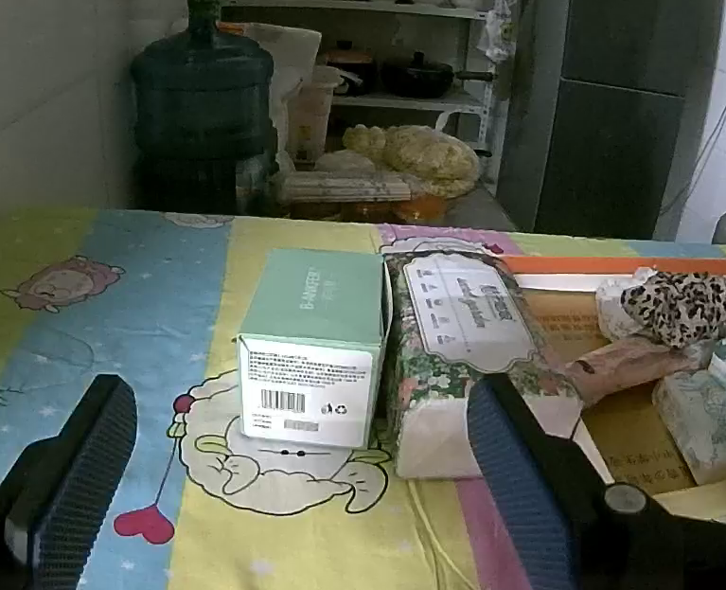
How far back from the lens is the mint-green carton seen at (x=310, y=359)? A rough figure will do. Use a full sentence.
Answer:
From where the picture was taken, the mint-green carton seen at (x=310, y=359) is about 0.26 meters away.
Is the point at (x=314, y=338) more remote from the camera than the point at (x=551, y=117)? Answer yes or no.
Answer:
no
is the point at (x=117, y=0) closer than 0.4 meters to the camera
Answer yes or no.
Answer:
no
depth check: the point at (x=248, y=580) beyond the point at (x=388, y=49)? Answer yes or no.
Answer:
no
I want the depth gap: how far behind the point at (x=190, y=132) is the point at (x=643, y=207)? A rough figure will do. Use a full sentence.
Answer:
Measured from the camera, the point at (x=643, y=207) sits behind the point at (x=190, y=132) by 1.16 meters.
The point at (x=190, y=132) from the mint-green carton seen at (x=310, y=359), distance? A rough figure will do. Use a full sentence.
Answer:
From the point at (x=190, y=132) to the mint-green carton seen at (x=310, y=359) it is 0.84 meters.
